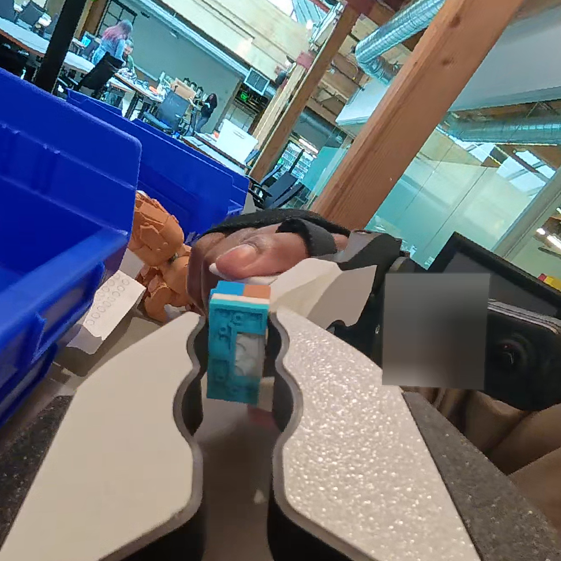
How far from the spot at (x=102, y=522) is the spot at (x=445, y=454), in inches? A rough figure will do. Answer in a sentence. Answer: The direct distance between the spot at (x=445, y=454) and the spot at (x=102, y=522) works out to 2in.
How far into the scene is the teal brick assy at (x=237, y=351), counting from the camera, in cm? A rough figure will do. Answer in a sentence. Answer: In camera coordinates, the teal brick assy at (x=237, y=351) has a depth of 13cm.
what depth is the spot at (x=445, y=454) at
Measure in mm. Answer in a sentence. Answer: Measured from the camera, the spot at (x=445, y=454) is 80mm away.
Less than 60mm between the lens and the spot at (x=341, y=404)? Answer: no
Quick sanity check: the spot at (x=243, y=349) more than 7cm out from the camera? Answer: yes
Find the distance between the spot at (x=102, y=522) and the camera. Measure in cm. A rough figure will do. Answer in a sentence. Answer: The spot at (x=102, y=522) sits 6cm from the camera.
